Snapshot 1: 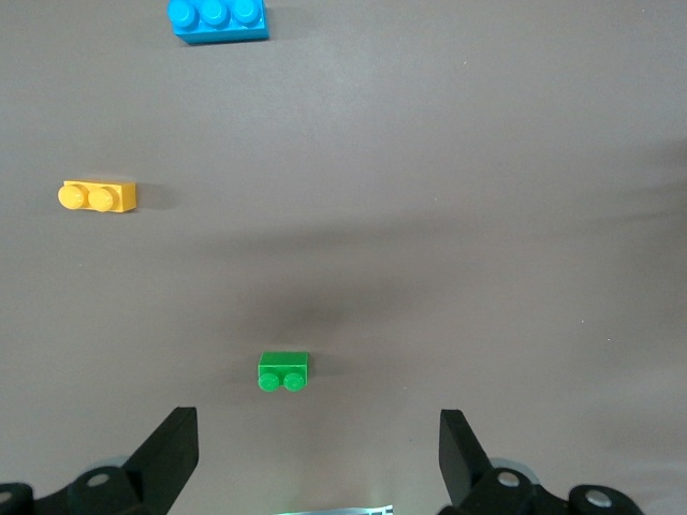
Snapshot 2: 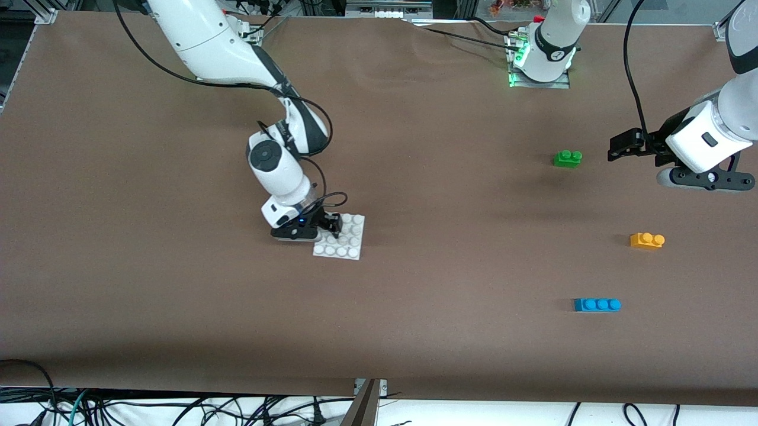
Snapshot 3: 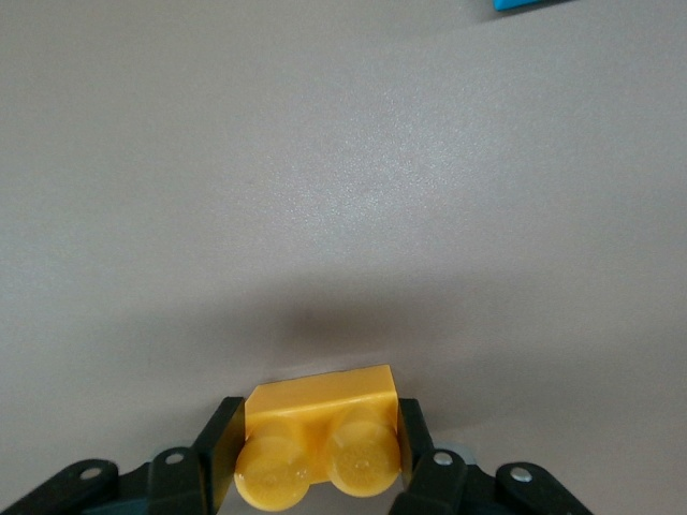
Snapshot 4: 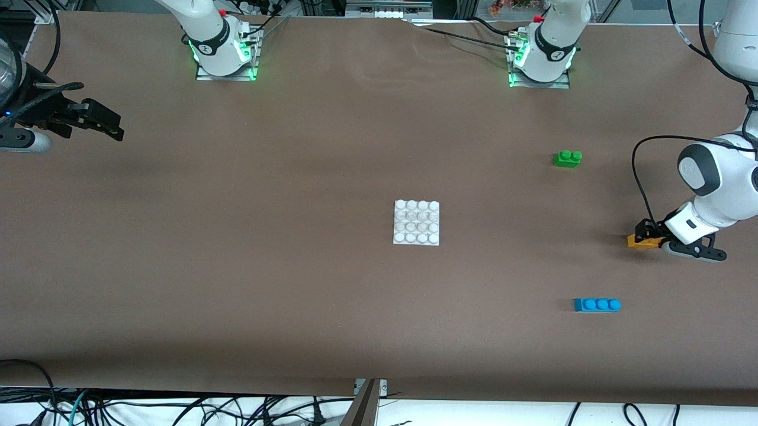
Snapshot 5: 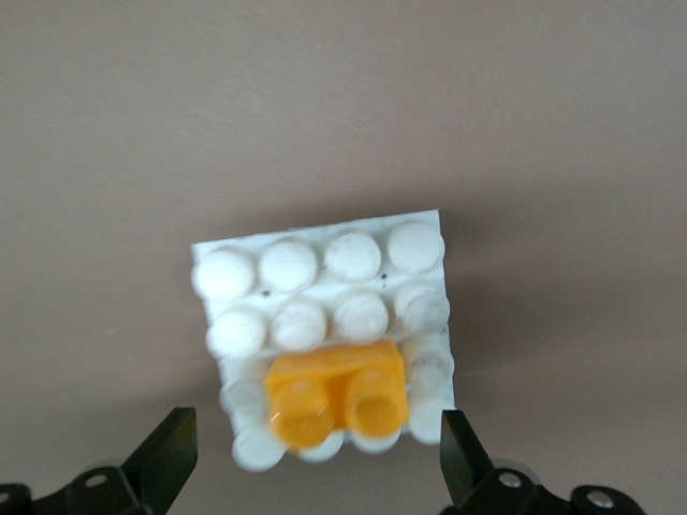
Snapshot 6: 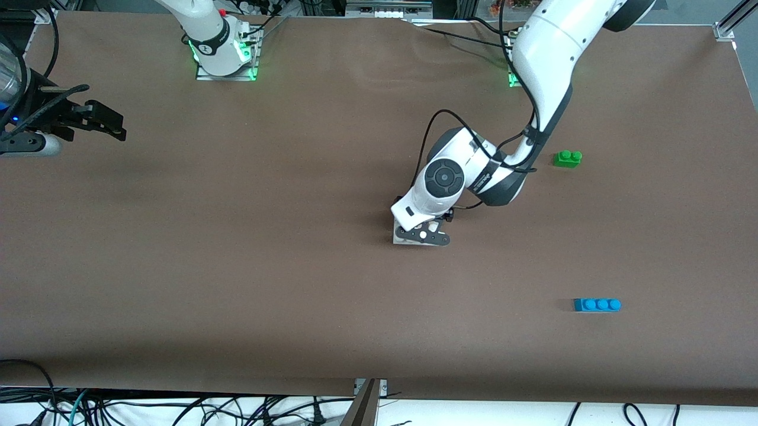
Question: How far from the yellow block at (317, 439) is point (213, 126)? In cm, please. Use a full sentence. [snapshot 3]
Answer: The Euclidean distance from point (213, 126) to the yellow block at (317, 439) measures 14.1 centimeters.

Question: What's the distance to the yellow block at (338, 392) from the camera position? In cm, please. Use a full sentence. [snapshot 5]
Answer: The camera is separated from the yellow block at (338, 392) by 18.6 centimeters.

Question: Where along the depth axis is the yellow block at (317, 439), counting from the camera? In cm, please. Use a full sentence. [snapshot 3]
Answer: The estimated depth of the yellow block at (317, 439) from the camera is 15.3 centimeters.

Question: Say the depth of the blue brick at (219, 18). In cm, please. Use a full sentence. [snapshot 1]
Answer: In camera coordinates, the blue brick at (219, 18) has a depth of 41.3 centimeters.

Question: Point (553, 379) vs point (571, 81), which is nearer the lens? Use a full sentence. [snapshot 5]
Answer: Weighing point (553, 379) against point (571, 81) for camera distance, the nearer is point (571, 81).

